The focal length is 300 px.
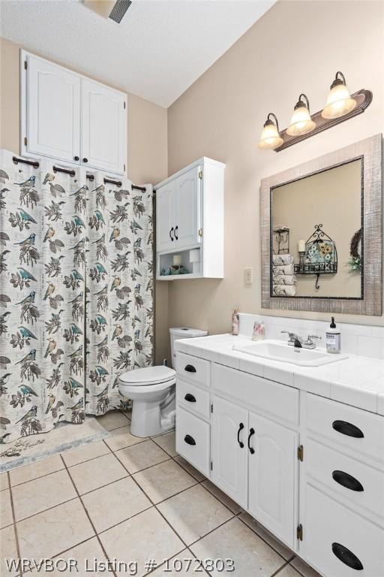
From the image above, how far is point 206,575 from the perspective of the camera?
47.2 inches

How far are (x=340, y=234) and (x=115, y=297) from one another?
6.11ft

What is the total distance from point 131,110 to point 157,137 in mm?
335

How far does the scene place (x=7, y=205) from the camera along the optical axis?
2203mm

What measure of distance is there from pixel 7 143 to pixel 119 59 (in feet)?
3.80

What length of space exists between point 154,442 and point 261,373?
1.29 metres

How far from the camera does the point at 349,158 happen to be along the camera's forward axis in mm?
1545

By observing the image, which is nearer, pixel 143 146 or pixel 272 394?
pixel 272 394

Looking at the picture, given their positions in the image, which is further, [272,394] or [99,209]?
[99,209]

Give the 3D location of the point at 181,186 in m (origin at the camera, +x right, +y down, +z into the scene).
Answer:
(-0.08, -0.84, 2.50)

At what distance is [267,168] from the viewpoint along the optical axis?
2.02 meters

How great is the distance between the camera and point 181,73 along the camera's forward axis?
2.67 m

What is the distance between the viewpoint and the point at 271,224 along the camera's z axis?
6.47 ft

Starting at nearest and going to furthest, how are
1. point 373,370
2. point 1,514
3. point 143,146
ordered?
1. point 373,370
2. point 1,514
3. point 143,146

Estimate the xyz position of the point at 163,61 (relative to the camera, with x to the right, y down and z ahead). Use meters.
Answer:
(-0.24, -1.90, 2.55)

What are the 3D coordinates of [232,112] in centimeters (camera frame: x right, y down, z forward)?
(31, -134, 231)

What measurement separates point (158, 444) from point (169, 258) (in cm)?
161

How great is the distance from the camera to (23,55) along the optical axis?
7.77ft

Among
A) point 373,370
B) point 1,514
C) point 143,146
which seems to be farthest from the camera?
point 143,146

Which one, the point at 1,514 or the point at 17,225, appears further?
the point at 17,225

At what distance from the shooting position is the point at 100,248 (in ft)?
8.43

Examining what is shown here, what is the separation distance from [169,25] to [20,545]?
10.5ft

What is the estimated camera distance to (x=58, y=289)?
2.41m
